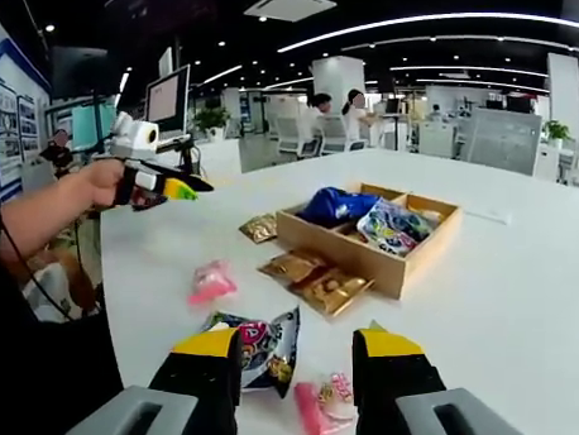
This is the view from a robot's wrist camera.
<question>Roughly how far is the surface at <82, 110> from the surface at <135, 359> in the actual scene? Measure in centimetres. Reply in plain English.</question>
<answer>The surface at <135, 359> lies at a distance from the surface at <82, 110> of about 163 centimetres.</answer>
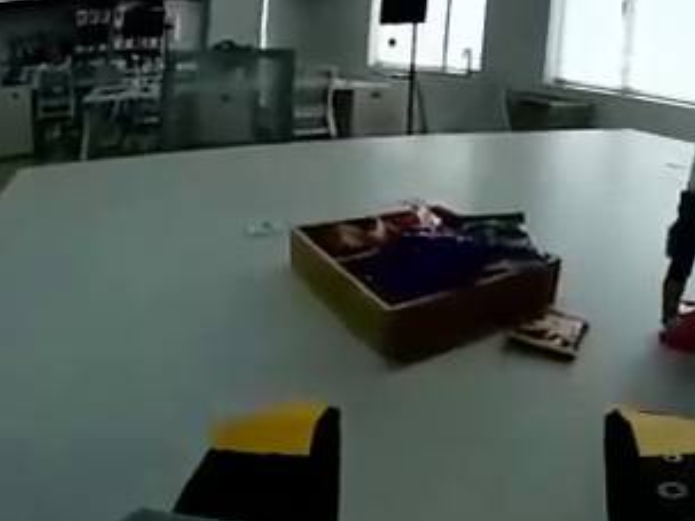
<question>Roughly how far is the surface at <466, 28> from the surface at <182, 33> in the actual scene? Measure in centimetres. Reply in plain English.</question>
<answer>The surface at <182, 33> lies at a distance from the surface at <466, 28> of about 372 centimetres.</answer>
